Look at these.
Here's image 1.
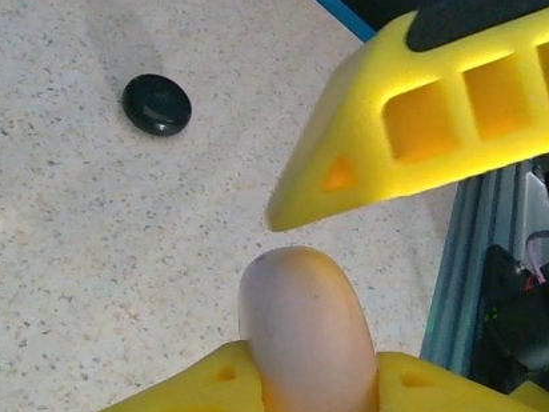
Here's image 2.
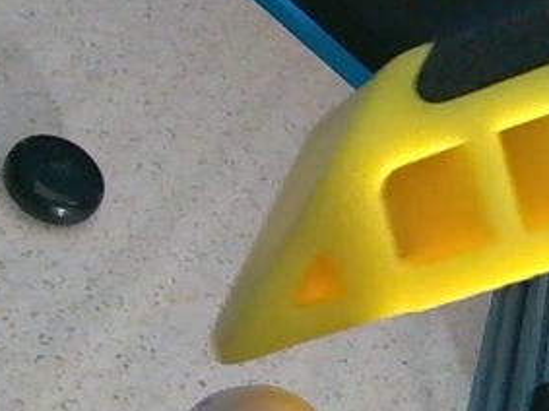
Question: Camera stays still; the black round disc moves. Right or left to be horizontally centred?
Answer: right

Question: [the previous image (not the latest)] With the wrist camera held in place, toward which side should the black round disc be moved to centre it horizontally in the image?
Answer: right

